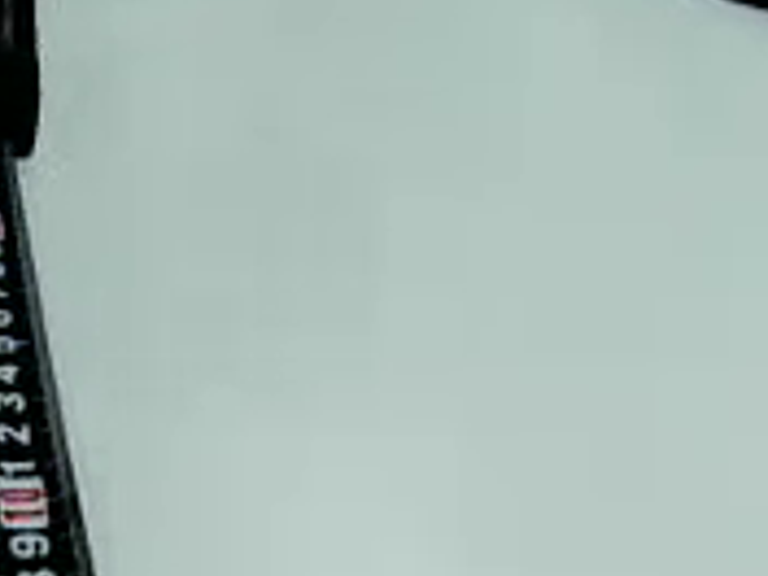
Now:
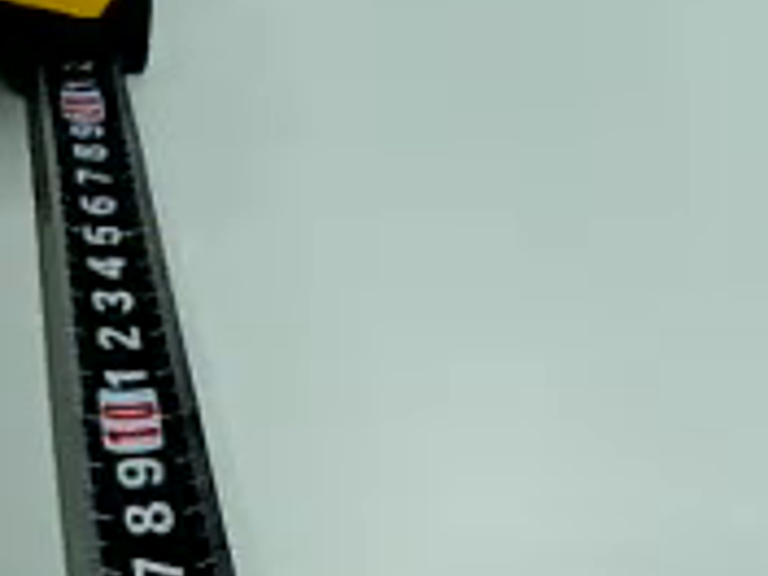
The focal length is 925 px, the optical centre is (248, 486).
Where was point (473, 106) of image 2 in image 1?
[318, 199]
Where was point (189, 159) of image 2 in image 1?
[77, 248]
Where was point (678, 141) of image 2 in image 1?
[496, 222]
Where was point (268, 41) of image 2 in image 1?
[144, 144]
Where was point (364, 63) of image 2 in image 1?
[226, 163]
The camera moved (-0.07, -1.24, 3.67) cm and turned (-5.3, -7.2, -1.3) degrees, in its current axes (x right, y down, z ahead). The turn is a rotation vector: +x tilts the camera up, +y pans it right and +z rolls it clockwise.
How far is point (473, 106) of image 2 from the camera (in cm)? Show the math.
Match in image 1: (318, 199)
Lens distortion: too large to triangulate
Estimated depth ~ 20.6 cm
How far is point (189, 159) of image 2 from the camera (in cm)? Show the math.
Match in image 1: (77, 248)
Lens distortion: too large to triangulate
Estimated depth ~ 20.3 cm
